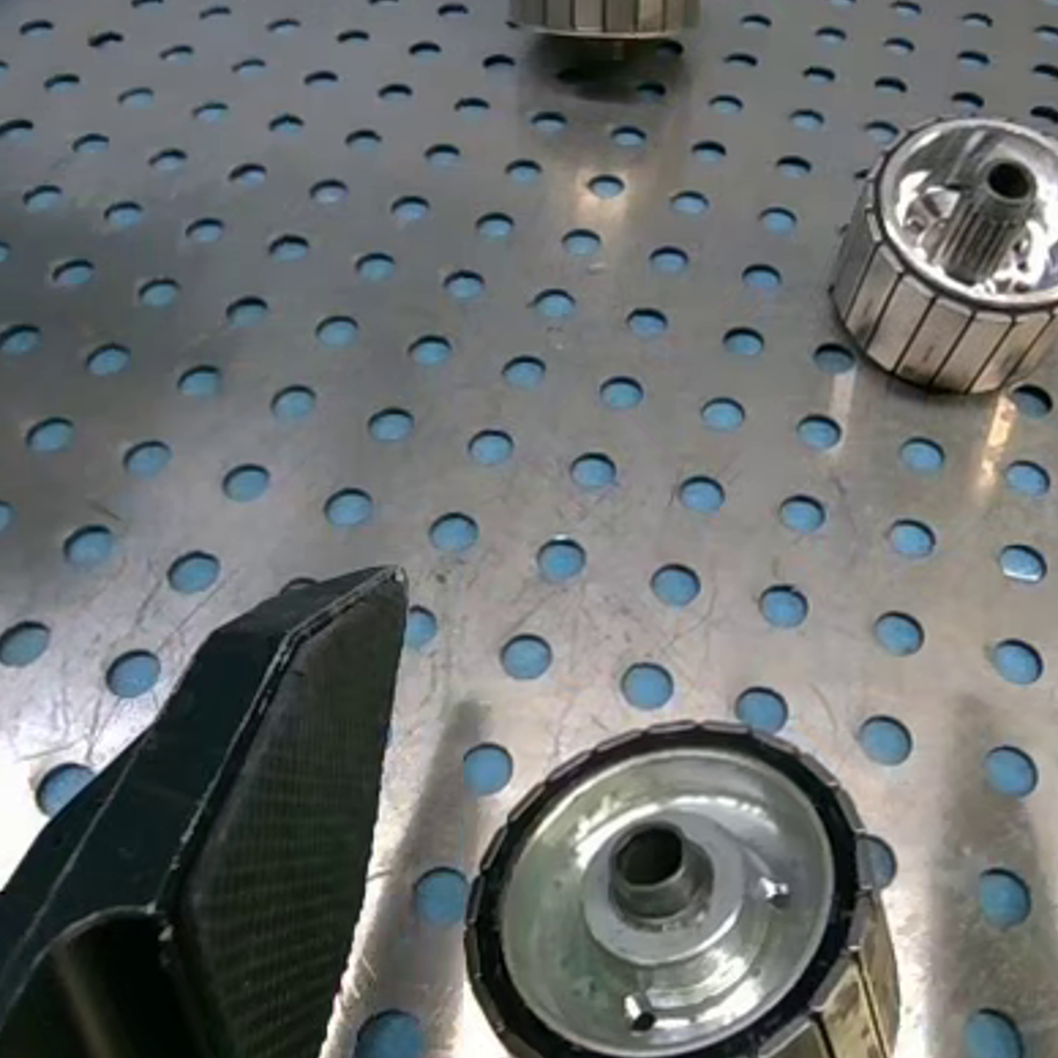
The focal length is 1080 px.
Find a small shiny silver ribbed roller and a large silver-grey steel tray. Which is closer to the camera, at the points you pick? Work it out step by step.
Small shiny silver ribbed roller: at (974, 249), depth ≈ 15.1 cm
Large silver-grey steel tray: at (211, 268), depth ≈ 17.6 cm
Depths: 15.1 < 17.6
Closer to the camera: small shiny silver ribbed roller
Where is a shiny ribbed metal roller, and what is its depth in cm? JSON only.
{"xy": [683, 972], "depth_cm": 9.1}
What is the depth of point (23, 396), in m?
0.159
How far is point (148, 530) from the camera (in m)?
0.146
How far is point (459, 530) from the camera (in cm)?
14.9
